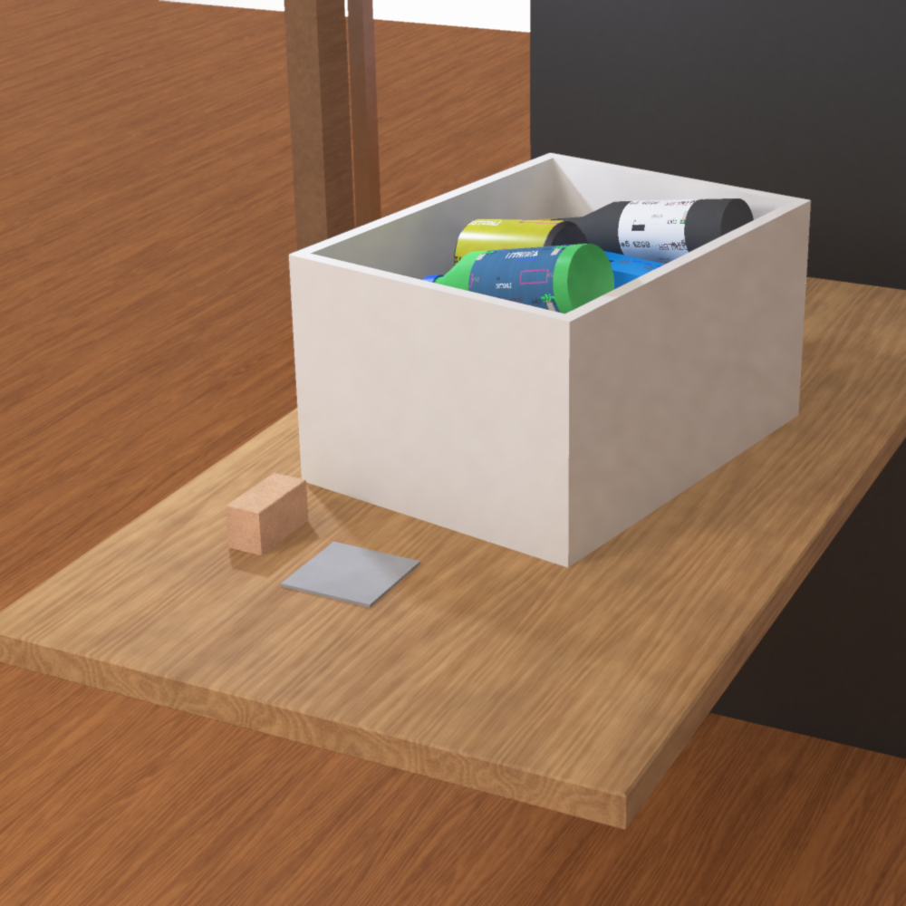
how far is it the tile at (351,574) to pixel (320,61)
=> approx. 7.9 ft
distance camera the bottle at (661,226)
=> approx. 6.0 ft
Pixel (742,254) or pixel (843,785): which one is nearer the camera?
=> pixel (742,254)
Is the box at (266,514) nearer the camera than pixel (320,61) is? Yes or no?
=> yes
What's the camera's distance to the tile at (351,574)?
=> approx. 5.3 ft
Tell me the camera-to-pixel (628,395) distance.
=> approx. 5.4 ft
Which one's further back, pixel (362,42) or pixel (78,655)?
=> pixel (362,42)
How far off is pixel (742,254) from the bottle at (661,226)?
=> approx. 0.4 ft
